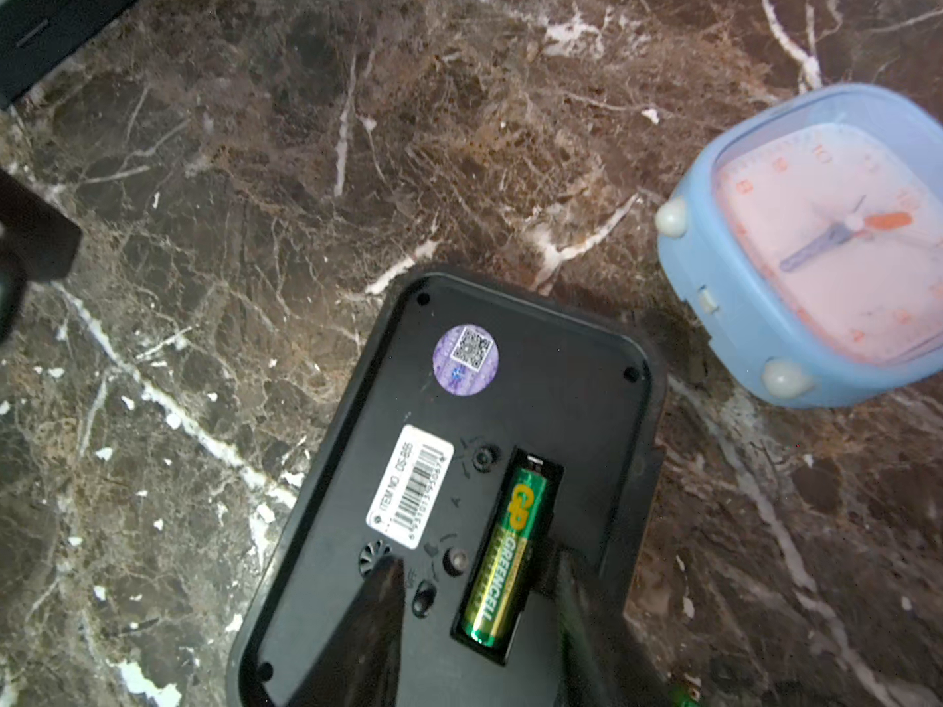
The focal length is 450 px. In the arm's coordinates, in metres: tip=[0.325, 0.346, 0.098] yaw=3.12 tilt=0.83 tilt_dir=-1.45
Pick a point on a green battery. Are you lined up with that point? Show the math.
Green battery: at (507, 552)
Going straight down, the gripper lands at: (500, 553)
Offset right in the picture ≈ 0.002 m
Offset up in the picture ≈ 0.000 m
Picture right, in the arm's axes = (cos(yaw), sin(yaw)) = (cos(3.12), sin(3.12)) = (-1.000, 0.022)
Picture up, in the arm's axes = (-sin(yaw), cos(yaw)) = (-0.022, -1.000)
Move = offset right × picture right + offset up × picture up = 0.002 × (-1.000, 0.022) + 0.000 × (-0.022, -1.000) = (-0.002, 0.000) m
Goal = tip + move = (0.325, 0.346) + (-0.002, 0.000) = (0.323, 0.346) m
Distance to move = √((-0.002)² + 0.000²) = 0.002 m
Lined up (within 0.02 m)? 0.002 < 0.02, so yes
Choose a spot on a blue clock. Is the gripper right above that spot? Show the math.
Blue clock: at (845, 240)
Going straight down, the gripper lands at: (500, 553)
Offset right in the picture ≈ 0.114 m
Offset up in the picture ≈ 0.087 m
Picture right, in the arm's axes = (cos(yaw), sin(yaw)) = (cos(3.12), sin(3.12)) = (-1.000, 0.022)
Picture up, in the arm's axes = (-sin(yaw), cos(yaw)) = (-0.022, -1.000)
Move = offset right × picture right + offset up × picture up = 0.114 × (-1.000, 0.022) + 0.087 × (-0.022, -1.000) = (-0.116, -0.084) m
Goal = tip + move = (0.325, 0.346) + (-0.116, -0.084) = (0.209, 0.262) m
Distance to move = √((-0.116)² + (-0.084)²) = 0.143 m
Lined up (within 0.02 m)? 0.143 ≥ 0.02, so no
